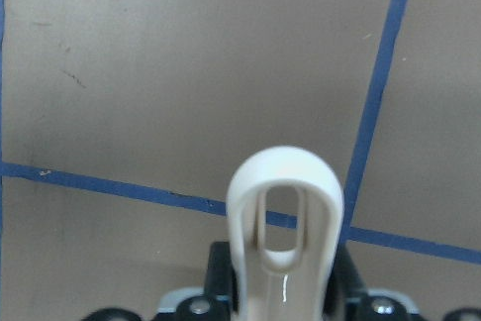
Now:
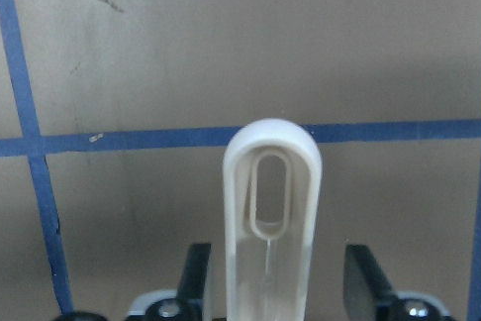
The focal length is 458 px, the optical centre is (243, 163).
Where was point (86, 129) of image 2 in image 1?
[38, 164]
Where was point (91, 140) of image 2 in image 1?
[41, 173]
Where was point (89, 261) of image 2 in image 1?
[20, 262]
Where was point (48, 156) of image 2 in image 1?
[4, 177]
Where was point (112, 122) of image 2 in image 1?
[59, 164]
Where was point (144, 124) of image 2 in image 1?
[83, 171]
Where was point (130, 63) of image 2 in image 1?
[82, 125]
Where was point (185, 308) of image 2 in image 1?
on the gripper
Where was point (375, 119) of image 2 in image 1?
hidden
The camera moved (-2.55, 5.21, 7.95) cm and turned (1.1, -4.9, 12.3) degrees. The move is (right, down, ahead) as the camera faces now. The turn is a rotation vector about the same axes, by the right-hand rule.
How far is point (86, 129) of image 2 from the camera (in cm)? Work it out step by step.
In image 1: (38, 164)
Lens distortion: small
Corrected for the turn = (38, 164) rotated by (-1.1, 4.9, -12.3) degrees = (89, 211)
Disparity in y = 211 - 129 = 82 px
Pixels from centre = 211 - 163 = 48 px
Depth = (focal length * move down - pixels from centre * move ahead) / disparity = (458 * 5.21 - 48 * 7.95) / 82 = (2386.18 - 381.6) / 82 = 2004.58 / 82 = 24.4 cm
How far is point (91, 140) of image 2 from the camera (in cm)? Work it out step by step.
In image 1: (41, 173)
Lens distortion: small
Corrected for the turn = (41, 173) rotated by (-1.1, 4.9, -12.3) degrees = (93, 219)
Disparity in y = 219 - 140 = 79 px
Pixels from centre = 219 - 163 = 56 px
Depth = (focal length * move down - pixels from centre * move ahead) / disparity = (458 * 5.21 - 56 * 7.95) / 79 = (2386.18 - 445.2) / 79 = 1940.98 / 79 = 24.6 cm
